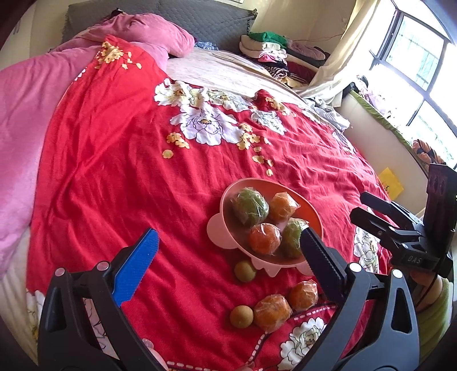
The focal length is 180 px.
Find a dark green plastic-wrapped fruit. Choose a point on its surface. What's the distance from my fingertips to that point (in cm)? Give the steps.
Where the fingertips would meet: at (227, 228), depth ≈ 13.1 cm
Dark green plastic-wrapped fruit: at (251, 207), depth ≈ 21.3 cm
Forward = object depth − fingertip depth = 21.3 − 13.1 = 8.2 cm
Right of the fingertips ≈ 2.9 cm
Down from the fingertips ≈ -0.4 cm
Total distance = √(forward² + right² + down²) = √(8.2² + 2.9² + (-0.4)²) = 8.7 cm
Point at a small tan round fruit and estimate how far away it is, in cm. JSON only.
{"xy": [242, 316], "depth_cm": 14.2}
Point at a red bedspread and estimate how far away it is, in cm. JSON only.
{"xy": [107, 181], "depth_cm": 20.0}
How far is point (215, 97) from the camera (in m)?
0.466
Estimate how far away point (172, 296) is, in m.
0.138
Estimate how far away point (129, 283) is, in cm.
6.7
